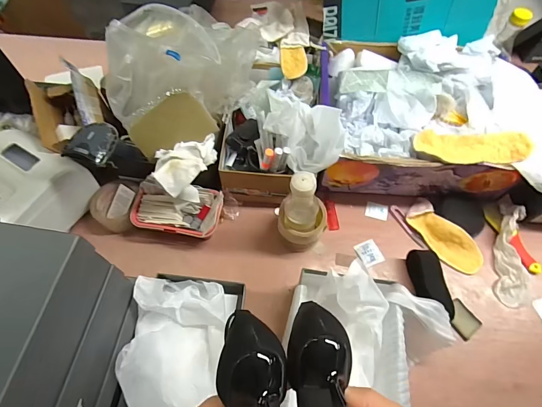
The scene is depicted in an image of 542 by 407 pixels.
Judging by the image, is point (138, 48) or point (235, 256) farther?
point (235, 256)

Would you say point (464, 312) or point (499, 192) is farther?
point (499, 192)

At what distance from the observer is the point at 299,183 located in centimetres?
51.3

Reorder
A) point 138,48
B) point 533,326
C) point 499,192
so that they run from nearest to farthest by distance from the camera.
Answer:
1. point 138,48
2. point 533,326
3. point 499,192

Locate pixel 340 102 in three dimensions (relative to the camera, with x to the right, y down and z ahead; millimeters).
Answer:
(147, -211, 703)

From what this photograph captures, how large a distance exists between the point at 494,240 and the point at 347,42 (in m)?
0.51

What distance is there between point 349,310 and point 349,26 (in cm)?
56.7

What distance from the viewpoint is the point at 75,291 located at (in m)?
0.38

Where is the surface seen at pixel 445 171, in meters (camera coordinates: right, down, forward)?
(0.321, -0.058, 0.614)

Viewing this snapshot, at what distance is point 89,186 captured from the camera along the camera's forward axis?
655mm

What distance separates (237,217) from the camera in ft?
2.25

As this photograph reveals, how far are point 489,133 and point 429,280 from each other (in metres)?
0.29

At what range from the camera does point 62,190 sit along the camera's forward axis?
60.0 cm

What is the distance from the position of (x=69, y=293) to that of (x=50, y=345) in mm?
53

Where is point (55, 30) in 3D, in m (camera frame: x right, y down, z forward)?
(-0.920, -0.738, 1.425)

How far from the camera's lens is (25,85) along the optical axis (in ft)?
2.03

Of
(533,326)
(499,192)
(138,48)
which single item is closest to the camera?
(138,48)

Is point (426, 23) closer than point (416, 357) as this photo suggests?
No

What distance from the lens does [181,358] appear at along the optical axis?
57.2 centimetres

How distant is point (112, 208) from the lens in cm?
68.0

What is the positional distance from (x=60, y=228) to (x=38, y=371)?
14.00 inches

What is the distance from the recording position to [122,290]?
0.49 m

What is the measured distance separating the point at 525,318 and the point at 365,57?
0.59 meters
